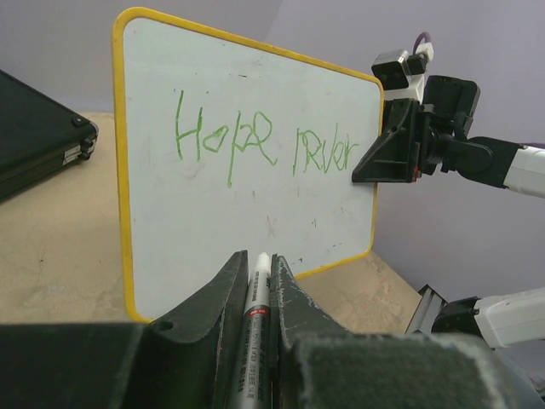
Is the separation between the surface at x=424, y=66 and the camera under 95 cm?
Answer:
yes
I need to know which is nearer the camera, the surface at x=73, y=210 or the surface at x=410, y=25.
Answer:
the surface at x=73, y=210
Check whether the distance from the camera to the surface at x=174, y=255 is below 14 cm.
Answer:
no
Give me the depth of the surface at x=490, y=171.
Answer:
41.6 cm
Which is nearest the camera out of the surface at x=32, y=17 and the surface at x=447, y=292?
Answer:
the surface at x=32, y=17
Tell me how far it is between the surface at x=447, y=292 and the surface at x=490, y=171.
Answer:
44.6 cm
